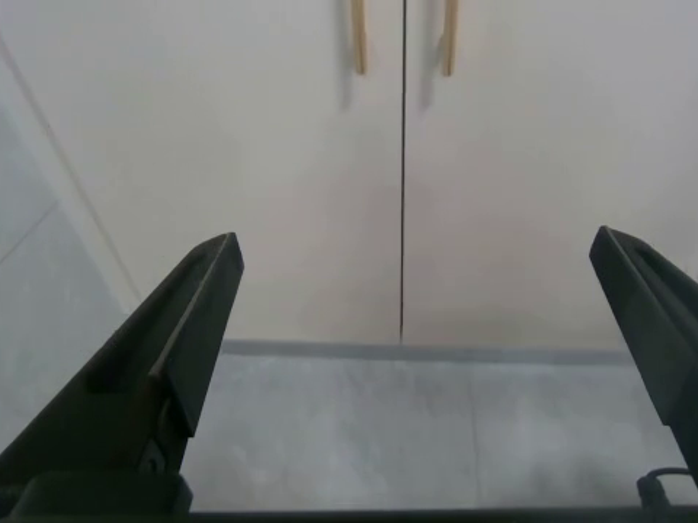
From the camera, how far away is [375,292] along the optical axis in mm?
707

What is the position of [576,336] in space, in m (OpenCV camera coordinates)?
(0.378, 0.125, 0.749)

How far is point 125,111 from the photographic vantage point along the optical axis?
0.528 meters

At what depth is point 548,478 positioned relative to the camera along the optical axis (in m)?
0.726

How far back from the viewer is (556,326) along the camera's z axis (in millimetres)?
733

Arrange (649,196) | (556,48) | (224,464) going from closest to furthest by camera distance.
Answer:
(556,48), (649,196), (224,464)

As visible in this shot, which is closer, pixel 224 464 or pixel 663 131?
pixel 663 131

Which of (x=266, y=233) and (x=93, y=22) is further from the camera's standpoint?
(x=266, y=233)

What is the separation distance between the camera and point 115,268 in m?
0.706

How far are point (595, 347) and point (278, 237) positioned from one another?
1.835ft

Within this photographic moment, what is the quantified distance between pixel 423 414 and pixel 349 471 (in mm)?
162

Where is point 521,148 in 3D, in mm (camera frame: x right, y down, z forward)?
(194, -128, 517)

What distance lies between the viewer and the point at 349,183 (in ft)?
1.873

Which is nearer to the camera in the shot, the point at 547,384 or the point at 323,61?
the point at 323,61

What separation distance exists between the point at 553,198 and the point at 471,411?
1.435 ft

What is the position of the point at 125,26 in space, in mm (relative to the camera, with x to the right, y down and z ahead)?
(-214, -226, 464)

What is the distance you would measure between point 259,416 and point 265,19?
0.654m

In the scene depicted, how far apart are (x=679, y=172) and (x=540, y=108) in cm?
19.7

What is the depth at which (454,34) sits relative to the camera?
16.77 inches

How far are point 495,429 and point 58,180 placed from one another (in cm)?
75.3

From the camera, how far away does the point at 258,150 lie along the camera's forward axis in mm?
550

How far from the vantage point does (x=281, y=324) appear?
2.546 ft

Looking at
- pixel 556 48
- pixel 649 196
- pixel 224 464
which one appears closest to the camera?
pixel 556 48
